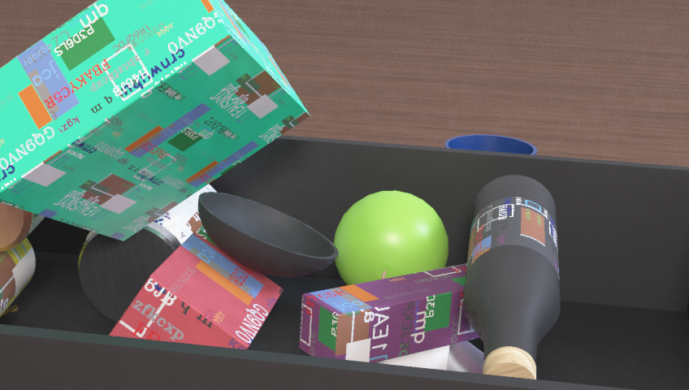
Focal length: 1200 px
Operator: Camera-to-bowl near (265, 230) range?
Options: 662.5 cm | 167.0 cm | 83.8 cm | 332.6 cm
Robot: 83.8 cm
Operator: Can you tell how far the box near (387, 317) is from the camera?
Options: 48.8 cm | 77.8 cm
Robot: 77.8 cm
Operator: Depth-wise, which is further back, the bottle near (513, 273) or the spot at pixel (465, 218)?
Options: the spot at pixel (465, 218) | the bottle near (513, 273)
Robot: the spot at pixel (465, 218)
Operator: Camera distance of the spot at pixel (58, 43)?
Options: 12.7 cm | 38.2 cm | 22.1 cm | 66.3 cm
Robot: 66.3 cm
